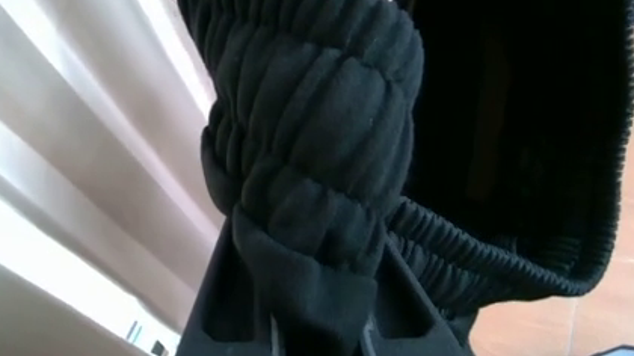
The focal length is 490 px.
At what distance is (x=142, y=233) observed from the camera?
94.2 centimetres

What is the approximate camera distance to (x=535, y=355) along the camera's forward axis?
1.178m

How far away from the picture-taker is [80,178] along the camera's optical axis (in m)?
0.780

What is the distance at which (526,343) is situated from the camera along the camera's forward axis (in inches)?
46.96

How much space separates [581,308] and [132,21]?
116.6 centimetres

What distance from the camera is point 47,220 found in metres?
0.717

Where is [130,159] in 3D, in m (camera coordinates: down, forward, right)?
(-0.035, 0.870, -0.341)

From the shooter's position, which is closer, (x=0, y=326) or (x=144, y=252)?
(x=0, y=326)

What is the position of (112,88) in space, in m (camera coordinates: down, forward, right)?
(-0.152, 0.807, -0.345)

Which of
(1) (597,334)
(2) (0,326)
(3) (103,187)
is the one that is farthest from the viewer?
(1) (597,334)

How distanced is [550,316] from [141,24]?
1.121 meters

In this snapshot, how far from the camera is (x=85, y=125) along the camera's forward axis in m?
0.770

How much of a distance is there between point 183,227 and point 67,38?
473 mm

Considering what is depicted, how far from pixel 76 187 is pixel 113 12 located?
0.290 meters

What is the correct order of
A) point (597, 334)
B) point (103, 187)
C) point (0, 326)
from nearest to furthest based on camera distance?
point (0, 326) < point (103, 187) < point (597, 334)

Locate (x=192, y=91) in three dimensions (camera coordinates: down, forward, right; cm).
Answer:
(-17.3, 97.8, -25.1)

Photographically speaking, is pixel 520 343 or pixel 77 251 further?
pixel 520 343

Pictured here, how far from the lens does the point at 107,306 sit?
85.5 cm

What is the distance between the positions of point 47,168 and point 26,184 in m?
0.045

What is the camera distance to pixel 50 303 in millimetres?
729

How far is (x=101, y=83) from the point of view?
786mm

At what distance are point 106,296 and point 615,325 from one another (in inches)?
44.23
